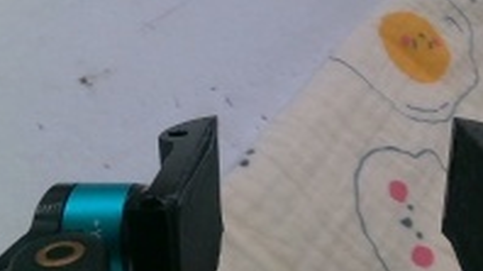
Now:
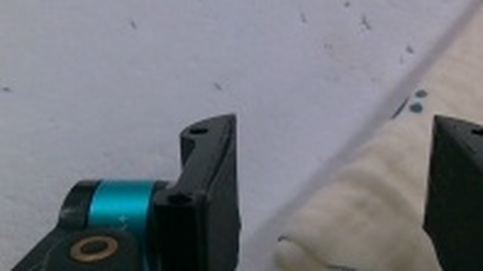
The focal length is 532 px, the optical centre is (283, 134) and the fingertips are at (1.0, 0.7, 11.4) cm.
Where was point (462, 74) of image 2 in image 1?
[282, 133]
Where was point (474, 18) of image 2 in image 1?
[305, 87]
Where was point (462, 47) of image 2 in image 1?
[287, 112]
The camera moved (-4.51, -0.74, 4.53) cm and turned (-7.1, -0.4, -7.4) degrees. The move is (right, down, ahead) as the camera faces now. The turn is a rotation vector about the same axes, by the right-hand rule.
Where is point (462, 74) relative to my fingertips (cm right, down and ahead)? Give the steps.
Match in image 1: (282, 133)
Lens distortion: small
Corrected for the turn = (282, 133) rotated by (7.1, 0.4, 7.4) degrees = (290, 67)
Disparity in x = 290 − 462 = -172 px
Pixels from centre = 290 − 283 = 7 px
Depth = (focal length × move right − pixels from centre × move ahead) ÷ disparity = (532 × (-4.51) − 7 × 4.53) ÷ (-172) = (-2399.32 − 31.71) ÷ (-172) = -2431.03 ÷ (-172) = 14.1 cm
Right of the camera = (x − centre x) × depth ÷ focal length = (462 − 283) × 14.1 ÷ 532 = 4.7 cm
Down from the camera = (y − centre y) × depth ÷ focal length = (74 − 134) × 14.1 ÷ 532 = -1.6 cm
Offset = (right, down, depth) − fingertips = (4.7, -1.6, 14.1) − (1.0, 0.7, 11.4) = (3.7, -2.3, 2.7) cm
Would the fingertips close on that exact spot? no
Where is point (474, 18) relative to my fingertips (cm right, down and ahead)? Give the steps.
Match in image 1: (305, 87)
Lens distortion: small
Corrected for the turn = (305, 87) rotated by (7.1, 0.4, 7.4) degrees = (319, 23)
Disparity in x = 319 − 474 = -155 px
Pixels from centre = 319 − 283 = 36 px
Depth = (focal length × move right − pixels from centre × move ahead) ÷ disparity = (532 × (-4.51) − 36 × 4.53) ÷ (-155) = (-2399.32 − 163.08) ÷ (-155) = -2562.4 ÷ (-155) = 16.5 cm
Right of the camera = (x − centre x) × depth ÷ focal length = (474 − 283) × 16.5 ÷ 532 = 5.9 cm
Down from the camera = (y − centre y) × depth ÷ focal length = (18 − 134) × 16.5 ÷ 532 = -3.6 cm
Offset = (right, down, depth) − fingertips = (5.9, -3.6, 16.5) − (1.0, 0.7, 11.4) = (4.9, -4.3, 5.1) cm
Would the fingertips close on that exact spot? no
